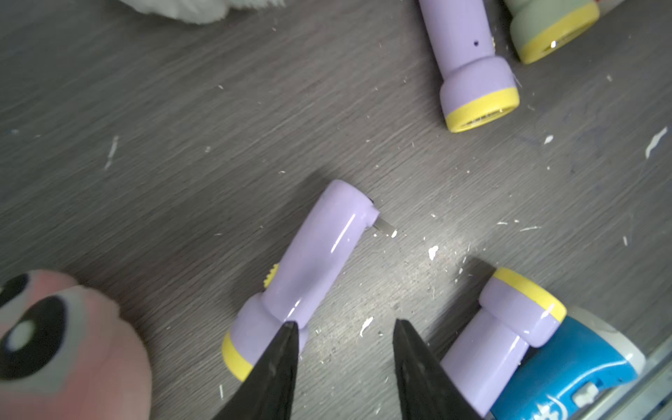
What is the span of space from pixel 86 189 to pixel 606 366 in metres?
0.363

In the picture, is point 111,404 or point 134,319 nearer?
point 111,404

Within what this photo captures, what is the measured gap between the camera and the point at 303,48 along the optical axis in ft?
0.568

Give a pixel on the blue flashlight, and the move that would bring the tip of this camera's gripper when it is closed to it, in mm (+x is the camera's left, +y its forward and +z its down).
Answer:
(567, 366), offset (-156, 68, 57)

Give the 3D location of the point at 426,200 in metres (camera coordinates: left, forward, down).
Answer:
(-0.066, 0.186, -0.001)

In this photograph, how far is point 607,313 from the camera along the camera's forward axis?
0.681 feet

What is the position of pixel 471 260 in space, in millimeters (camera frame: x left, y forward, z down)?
(-105, 191, 45)

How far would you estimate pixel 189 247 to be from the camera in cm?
16.3

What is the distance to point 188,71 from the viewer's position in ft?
0.534

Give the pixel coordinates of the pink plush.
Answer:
(55, 345)

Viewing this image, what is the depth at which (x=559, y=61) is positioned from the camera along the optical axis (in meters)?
0.201

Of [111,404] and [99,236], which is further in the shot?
[99,236]

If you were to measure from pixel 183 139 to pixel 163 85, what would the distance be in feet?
0.120

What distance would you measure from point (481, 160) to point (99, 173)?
0.909 ft

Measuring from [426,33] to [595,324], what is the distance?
234mm

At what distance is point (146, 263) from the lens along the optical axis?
159 mm

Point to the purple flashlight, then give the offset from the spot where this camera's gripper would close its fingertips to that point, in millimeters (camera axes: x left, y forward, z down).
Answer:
[308, 261], offset (19, 40, -18)

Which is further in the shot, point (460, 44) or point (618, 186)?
point (618, 186)

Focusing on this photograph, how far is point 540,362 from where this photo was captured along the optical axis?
0.173 metres

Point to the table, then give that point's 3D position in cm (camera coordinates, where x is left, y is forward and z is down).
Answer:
(182, 126), at (11.1, 16.2, -4.9)

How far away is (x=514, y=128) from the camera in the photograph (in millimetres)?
195
